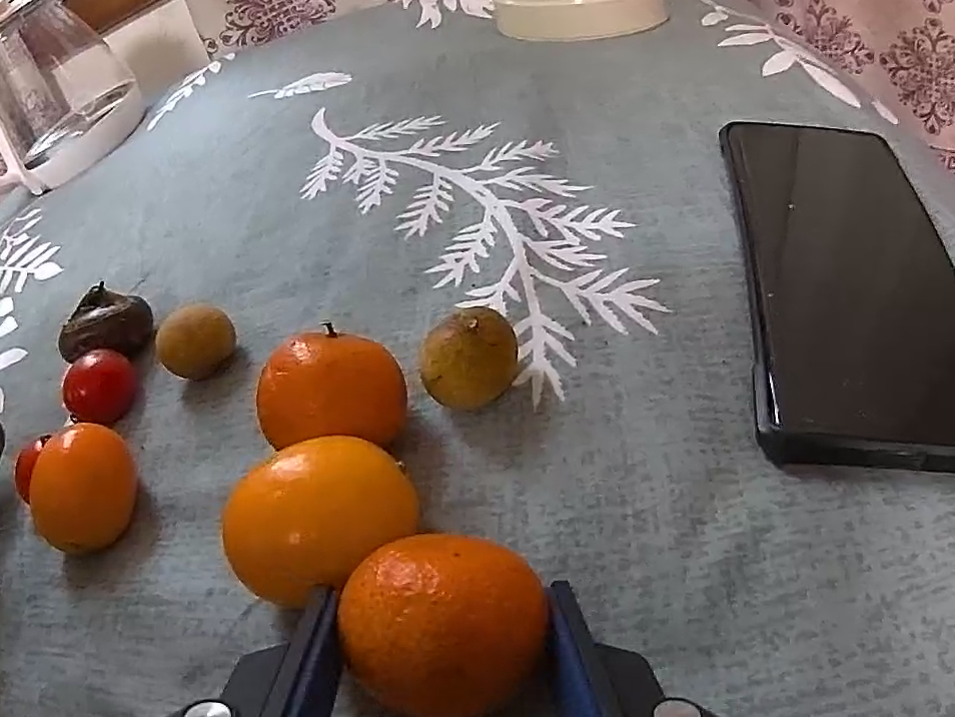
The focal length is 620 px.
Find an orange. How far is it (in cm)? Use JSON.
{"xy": [438, 620], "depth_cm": 9.9}
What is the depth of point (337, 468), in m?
0.128
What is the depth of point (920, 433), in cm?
11.7
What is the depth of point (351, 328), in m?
0.200
